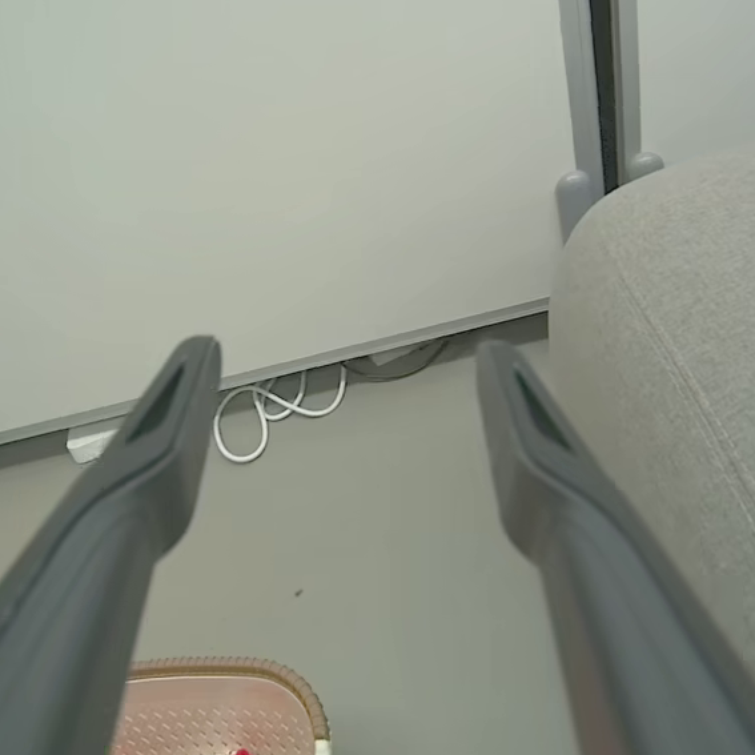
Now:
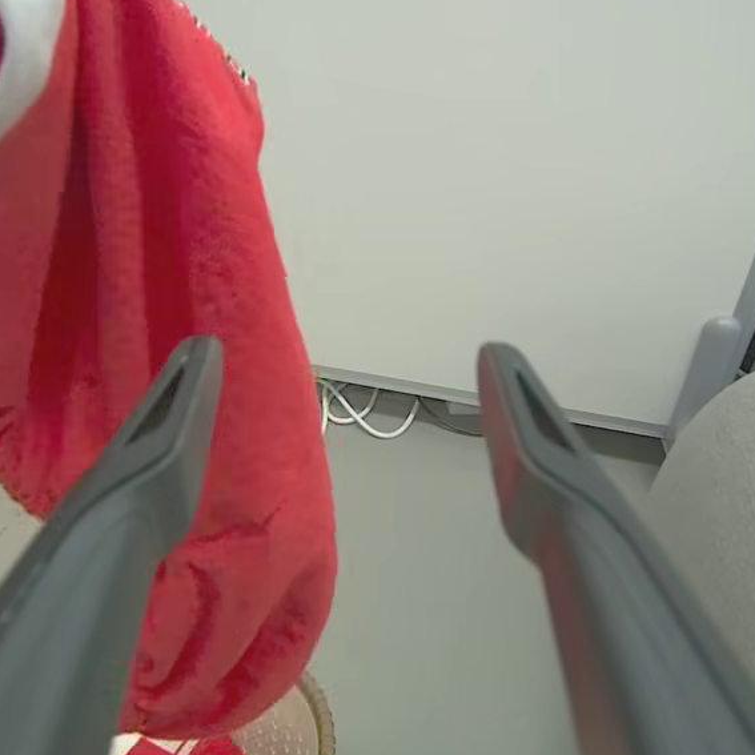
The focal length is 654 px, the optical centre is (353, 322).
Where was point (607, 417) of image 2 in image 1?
[502, 310]
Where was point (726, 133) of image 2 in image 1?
[490, 4]
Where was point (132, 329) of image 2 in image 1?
moved
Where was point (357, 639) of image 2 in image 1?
[354, 611]
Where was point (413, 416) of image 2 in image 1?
[343, 383]
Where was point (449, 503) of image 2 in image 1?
[400, 449]
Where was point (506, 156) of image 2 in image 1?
[304, 108]
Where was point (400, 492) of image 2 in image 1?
[351, 458]
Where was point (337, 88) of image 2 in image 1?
[119, 110]
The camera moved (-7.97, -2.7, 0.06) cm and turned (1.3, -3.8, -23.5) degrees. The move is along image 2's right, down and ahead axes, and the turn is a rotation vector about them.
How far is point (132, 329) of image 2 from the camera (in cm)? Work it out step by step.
In image 1: it moved, so can't triangulate
Depth ≈ 12.6 cm
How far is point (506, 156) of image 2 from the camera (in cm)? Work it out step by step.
In image 1: (304, 108)
Lens distortion: small
With the camera's turn undone = (304, 108) rotated by (-1.3, 3.8, 23.5) degrees = (432, 131)
Parallax in x = 432 - 506 = -74 px
Pixels from centre = 432 - 353 = 79 px
Depth = (focal length × move right - pixels from centre × move ahead) / parallax = (654 × (-7.97) - 79 × 0.06) / (-74) = (-5212.38 - 4.74) / (-74) = -5217.12 / (-74) = 70.5 cm
